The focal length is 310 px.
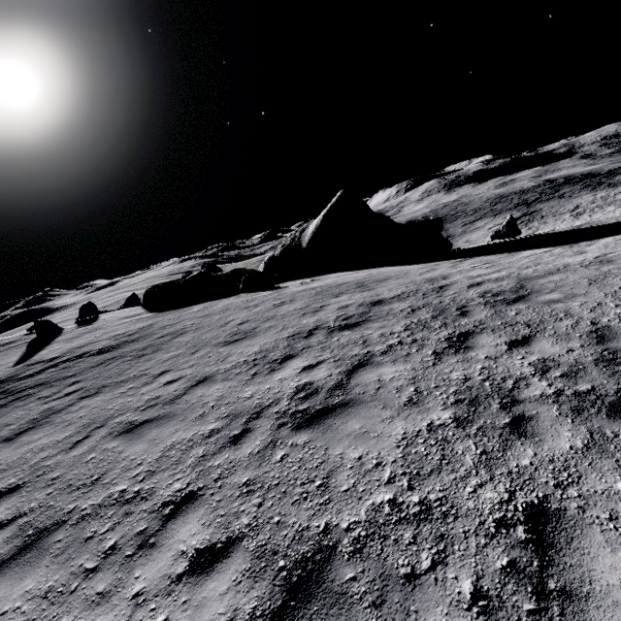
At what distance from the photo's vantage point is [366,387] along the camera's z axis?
222 inches

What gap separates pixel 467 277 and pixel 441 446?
8.34m

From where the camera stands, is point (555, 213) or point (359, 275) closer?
point (359, 275)

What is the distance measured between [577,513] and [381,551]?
70.5 inches

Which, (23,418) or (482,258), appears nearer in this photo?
(23,418)

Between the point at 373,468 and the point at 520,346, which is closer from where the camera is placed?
the point at 373,468

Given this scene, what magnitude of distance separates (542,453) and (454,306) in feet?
17.2

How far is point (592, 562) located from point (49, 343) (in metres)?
25.0

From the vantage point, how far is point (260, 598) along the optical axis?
2.87m

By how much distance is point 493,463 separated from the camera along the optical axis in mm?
3490

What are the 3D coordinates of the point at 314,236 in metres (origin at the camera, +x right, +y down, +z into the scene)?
(0.35, -6.01, 25.16)

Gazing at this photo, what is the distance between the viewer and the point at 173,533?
12.5ft

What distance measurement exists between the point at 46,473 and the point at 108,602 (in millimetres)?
3981

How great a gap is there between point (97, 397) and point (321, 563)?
8.63 meters

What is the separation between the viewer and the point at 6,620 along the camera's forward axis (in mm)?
3359

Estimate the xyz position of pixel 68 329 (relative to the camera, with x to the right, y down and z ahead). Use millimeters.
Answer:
(-17531, 1370, 22484)

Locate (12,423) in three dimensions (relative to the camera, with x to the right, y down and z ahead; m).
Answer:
(-8.51, 3.22, 8.85)

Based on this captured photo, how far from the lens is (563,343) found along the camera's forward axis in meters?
5.27

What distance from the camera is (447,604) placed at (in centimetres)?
245

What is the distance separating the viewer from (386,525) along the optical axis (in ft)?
10.4

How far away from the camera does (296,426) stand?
5.12 meters

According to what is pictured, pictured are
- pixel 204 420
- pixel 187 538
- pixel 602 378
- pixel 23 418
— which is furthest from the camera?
pixel 23 418

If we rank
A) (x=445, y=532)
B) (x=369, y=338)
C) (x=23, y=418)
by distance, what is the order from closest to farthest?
(x=445, y=532), (x=369, y=338), (x=23, y=418)
